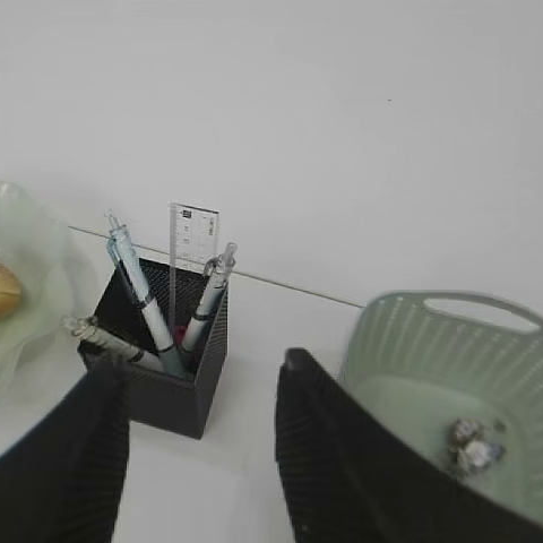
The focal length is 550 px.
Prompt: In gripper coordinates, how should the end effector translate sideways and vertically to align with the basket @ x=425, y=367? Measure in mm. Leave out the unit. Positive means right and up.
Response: 167, -172

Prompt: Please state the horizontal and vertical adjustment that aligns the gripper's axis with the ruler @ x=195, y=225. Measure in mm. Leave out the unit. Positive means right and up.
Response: 1, -48

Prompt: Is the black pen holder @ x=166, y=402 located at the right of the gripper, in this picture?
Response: No.

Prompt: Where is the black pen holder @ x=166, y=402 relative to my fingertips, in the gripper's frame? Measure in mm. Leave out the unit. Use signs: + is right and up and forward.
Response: -18, -160, 181

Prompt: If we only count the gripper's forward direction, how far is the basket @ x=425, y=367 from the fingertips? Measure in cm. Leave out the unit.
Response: 22.9

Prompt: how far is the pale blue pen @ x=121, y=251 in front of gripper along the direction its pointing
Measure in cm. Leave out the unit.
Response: 21.5

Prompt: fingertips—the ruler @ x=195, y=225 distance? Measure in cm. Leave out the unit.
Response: 20.7

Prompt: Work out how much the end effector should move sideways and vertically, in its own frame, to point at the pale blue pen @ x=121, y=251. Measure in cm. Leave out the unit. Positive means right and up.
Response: -4.5, -7.0

